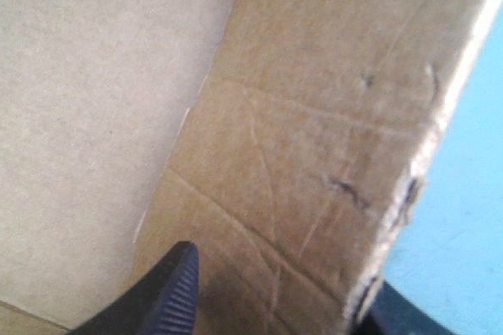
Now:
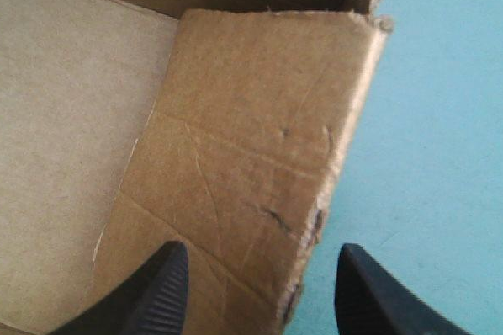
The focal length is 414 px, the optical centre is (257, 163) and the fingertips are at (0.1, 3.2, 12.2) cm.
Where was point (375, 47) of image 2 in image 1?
out of view
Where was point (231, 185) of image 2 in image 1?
[292, 153]
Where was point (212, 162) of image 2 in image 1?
[270, 127]
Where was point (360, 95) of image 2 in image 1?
[487, 15]
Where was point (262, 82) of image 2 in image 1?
[340, 21]
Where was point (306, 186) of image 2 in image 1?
[395, 147]
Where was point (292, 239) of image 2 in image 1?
[371, 217]
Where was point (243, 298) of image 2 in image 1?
[300, 290]
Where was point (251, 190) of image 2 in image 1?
[318, 158]
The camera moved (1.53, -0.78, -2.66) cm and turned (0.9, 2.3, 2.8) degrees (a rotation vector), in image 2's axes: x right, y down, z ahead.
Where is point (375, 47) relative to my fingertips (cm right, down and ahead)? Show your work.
In image 1: out of view, so can't triangulate
Depth: about 11.1 cm
Right of the camera = (x - centre x) * depth / focal length = (375 - 257) * 11.1 / 414 = 3.2 cm
Down from the camera = (y - centre y) * depth / focal length = (47 - 163) * 11.1 / 414 = -3.1 cm
From the fingertips = (right, down, depth) - fingertips = (3.2, -3.1, 11.1) - (0.1, 3.2, 12.2) = (3.1, -6.3, -1.1) cm
Would closing now pinch that exact spot? no
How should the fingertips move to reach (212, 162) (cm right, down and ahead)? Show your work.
In image 1: (270, 127)
Lens distortion: small
Corrected for the turn = (270, 127) rotated by (-0.9, -2.3, -2.8) degrees = (252, 133)
Shift in x = 252 - 212 = 40 px
Pixels from centre = 252 - 257 = -5 px
Depth = (focal length * move right - pixels from centre * move ahead) / shift = (414 * 1.53 - (-5) * (-2.66)) / 40 = (633.42 - 13.3) / 40 = 620.12 / 40 = 15.5 cm
Right of the camera = (x - centre x) * depth / focal length = (212 - 257) * 15.5 / 414 = -1.7 cm
Down from the camera = (y - centre y) * depth / focal length = (162 - 163) * 15.5 / 414 = 0.0 cm
From the fingertips = (right, down, depth) - fingertips = (-1.7, 0.0, 15.5) - (0.1, 3.2, 12.2) = (-1.8, -3.2, 3.3) cm
Would closing now pinch that exact spot? no
